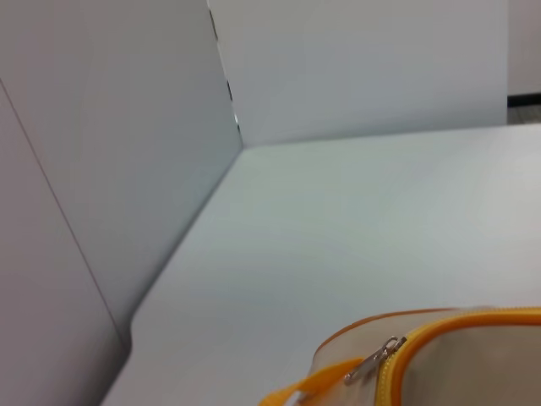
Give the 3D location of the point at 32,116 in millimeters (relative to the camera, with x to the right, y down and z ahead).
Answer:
(-192, -74, 430)

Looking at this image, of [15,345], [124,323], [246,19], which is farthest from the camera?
[246,19]

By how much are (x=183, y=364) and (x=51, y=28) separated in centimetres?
31.9

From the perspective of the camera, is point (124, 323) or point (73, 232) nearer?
point (73, 232)

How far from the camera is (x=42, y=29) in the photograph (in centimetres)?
44.4

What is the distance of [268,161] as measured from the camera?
790 millimetres

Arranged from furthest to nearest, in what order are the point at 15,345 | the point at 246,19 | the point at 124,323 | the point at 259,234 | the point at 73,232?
the point at 246,19 > the point at 259,234 > the point at 124,323 > the point at 73,232 > the point at 15,345

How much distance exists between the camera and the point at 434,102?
754 millimetres

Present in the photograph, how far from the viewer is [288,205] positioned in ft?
2.173

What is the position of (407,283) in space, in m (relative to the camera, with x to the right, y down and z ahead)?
(0.134, 0.074, 0.489)

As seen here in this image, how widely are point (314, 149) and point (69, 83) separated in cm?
40.5

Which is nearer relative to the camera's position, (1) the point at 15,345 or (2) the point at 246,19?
(1) the point at 15,345

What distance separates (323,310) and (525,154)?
1.160 feet

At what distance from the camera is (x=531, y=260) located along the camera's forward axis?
48.1 centimetres

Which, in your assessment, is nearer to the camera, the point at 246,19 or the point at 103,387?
the point at 103,387

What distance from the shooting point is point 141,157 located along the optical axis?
57.8cm

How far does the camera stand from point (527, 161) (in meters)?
0.628

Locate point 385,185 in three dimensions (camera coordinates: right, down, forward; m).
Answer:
(0.153, -0.025, 0.651)

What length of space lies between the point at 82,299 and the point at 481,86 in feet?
1.947

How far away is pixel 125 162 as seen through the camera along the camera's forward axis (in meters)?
0.550

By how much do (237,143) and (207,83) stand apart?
0.411 ft

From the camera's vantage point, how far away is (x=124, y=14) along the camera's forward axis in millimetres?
557

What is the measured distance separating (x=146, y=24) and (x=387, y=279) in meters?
0.390
